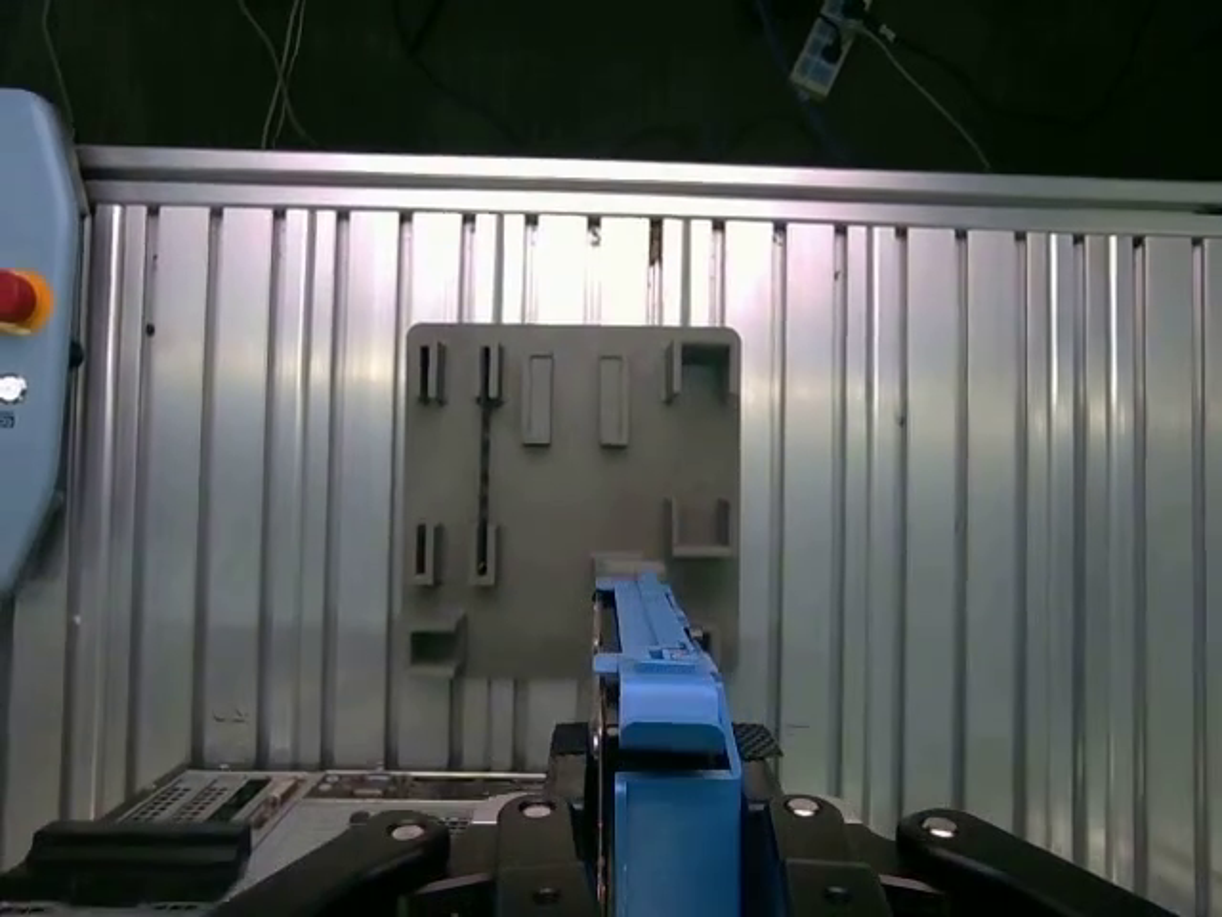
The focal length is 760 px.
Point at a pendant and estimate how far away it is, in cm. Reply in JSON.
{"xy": [29, 344], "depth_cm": 43.2}
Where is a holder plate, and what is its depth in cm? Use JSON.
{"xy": [575, 505], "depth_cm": 47.0}
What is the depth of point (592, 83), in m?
1.324
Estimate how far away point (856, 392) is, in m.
0.487
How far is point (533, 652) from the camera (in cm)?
46.8
